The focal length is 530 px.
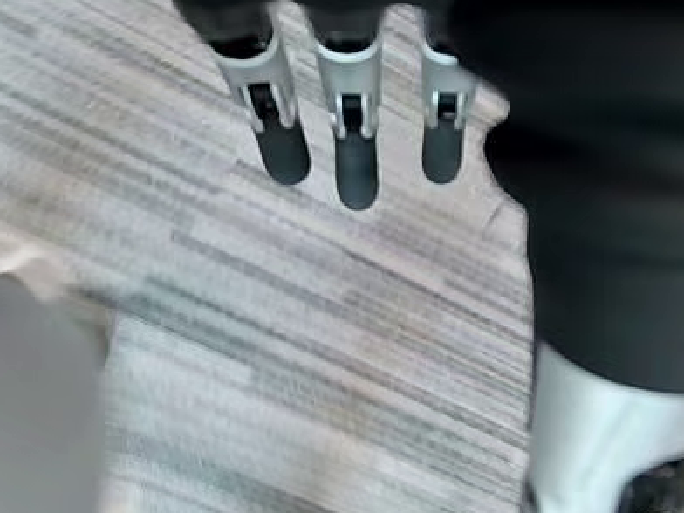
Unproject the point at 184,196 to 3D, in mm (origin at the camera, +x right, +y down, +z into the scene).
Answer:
(-160, -61, 576)

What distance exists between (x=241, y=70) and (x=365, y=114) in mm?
52

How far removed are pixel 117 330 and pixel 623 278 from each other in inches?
21.63

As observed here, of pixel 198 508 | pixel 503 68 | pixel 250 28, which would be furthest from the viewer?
pixel 198 508

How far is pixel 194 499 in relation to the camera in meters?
0.531

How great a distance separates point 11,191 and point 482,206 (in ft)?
1.575

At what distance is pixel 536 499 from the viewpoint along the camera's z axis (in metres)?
0.114

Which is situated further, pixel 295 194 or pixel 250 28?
pixel 295 194

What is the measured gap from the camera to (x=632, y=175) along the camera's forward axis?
60 mm

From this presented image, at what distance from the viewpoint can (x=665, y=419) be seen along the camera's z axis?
8.6 centimetres

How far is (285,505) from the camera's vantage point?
53.5cm

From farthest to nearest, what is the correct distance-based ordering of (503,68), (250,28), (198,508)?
(198,508) → (250,28) → (503,68)

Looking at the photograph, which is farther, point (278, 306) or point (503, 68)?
point (278, 306)

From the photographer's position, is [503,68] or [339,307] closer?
[503,68]

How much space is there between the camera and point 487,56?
73 mm

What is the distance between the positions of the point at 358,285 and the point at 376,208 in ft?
0.292

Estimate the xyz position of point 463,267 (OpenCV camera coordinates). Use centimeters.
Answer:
(13.9, 1.3, 59.1)

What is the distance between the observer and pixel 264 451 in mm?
543

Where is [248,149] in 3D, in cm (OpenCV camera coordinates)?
(-9.7, -11.4, 59.2)

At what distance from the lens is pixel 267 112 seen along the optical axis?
16.3cm

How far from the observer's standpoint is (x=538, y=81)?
65 millimetres

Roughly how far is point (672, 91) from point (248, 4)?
7.1 centimetres

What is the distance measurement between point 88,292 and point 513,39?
0.557 m
